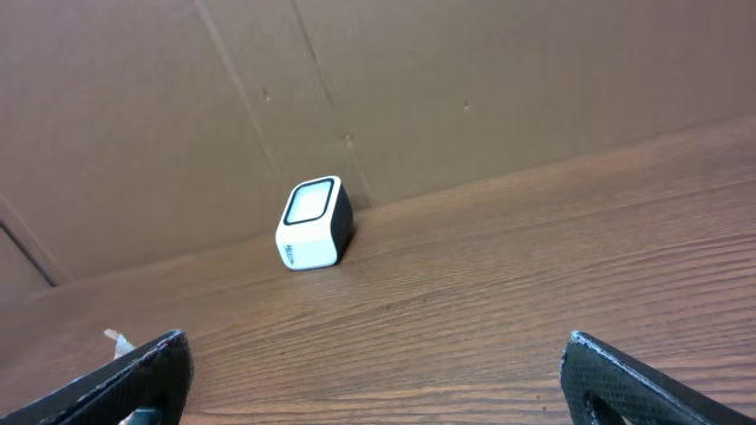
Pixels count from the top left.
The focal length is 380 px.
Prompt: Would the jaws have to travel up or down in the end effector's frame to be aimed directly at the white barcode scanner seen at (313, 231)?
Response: Down.

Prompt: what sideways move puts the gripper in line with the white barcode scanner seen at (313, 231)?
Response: Left 3.3 in.

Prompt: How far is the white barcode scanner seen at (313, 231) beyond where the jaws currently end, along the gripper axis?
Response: About 15.1 in.

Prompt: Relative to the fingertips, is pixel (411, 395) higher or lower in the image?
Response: Lower.

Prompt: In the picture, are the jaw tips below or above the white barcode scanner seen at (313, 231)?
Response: Below.

